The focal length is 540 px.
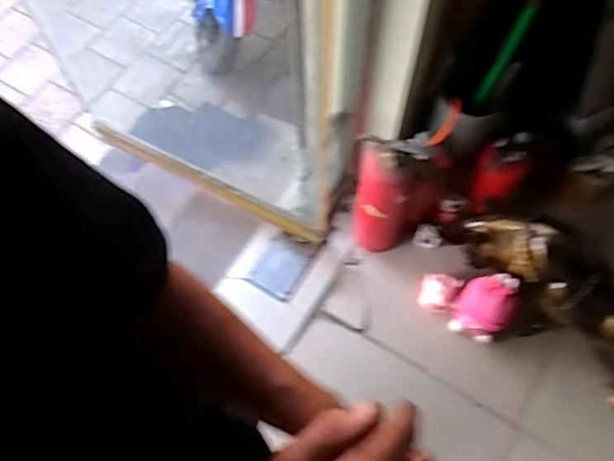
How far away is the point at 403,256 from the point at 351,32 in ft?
2.108

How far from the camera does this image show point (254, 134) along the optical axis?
1763 mm

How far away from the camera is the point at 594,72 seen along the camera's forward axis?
140.2 centimetres

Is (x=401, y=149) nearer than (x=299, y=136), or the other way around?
(x=401, y=149)

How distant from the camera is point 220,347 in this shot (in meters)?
0.439

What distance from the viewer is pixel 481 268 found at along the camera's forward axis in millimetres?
1399

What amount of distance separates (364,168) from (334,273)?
1.213 feet

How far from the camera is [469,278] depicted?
4.667 ft

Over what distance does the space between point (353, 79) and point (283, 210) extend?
45.8 cm

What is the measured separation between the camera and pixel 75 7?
2494 millimetres

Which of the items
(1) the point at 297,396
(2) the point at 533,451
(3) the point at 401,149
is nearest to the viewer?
(1) the point at 297,396

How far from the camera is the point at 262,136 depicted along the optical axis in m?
1.741

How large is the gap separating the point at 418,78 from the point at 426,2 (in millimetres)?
190

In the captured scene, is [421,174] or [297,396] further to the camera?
[421,174]

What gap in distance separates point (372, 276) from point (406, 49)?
623mm

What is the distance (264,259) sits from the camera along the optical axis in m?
1.533

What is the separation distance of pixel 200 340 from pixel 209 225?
1.159m

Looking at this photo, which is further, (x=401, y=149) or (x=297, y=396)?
(x=401, y=149)

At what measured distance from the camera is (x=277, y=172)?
64.74 inches

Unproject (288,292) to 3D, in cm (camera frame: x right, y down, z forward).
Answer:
(-5.2, 17.3, 150.4)

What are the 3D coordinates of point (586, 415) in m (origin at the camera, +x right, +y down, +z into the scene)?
(0.696, 0.461, 1.345)

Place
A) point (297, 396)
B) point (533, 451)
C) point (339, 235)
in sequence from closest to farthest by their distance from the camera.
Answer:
1. point (297, 396)
2. point (533, 451)
3. point (339, 235)

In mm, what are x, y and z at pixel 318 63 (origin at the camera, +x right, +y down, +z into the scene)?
(27, -379, 1224)
